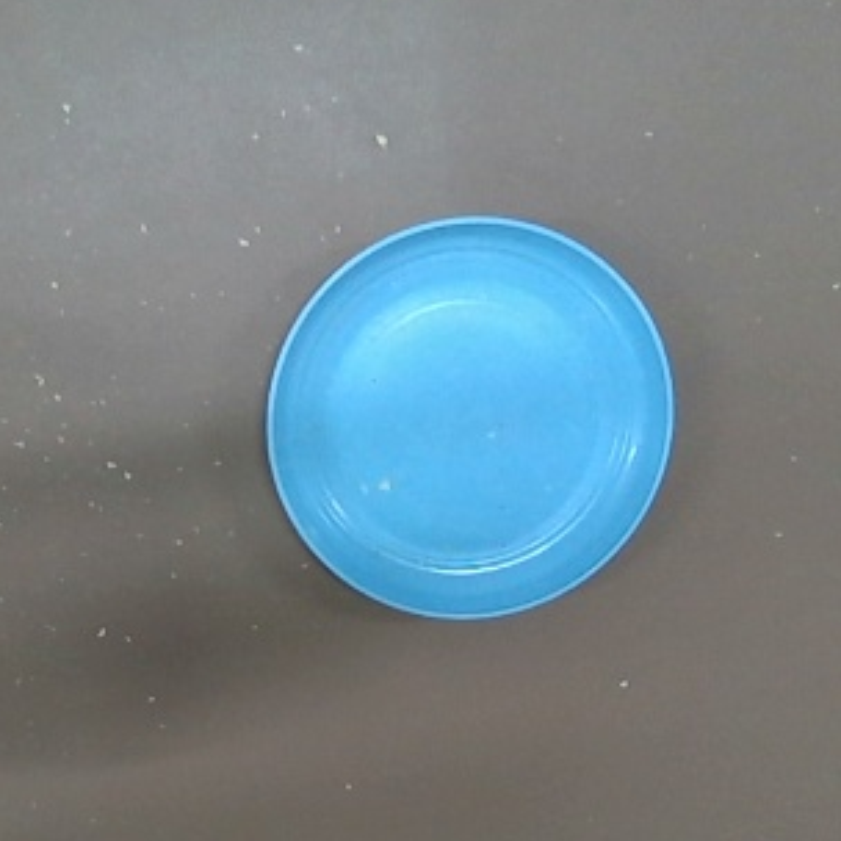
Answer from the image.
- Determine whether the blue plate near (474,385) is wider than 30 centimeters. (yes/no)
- no
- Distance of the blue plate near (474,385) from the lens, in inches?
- about 21.0 inches
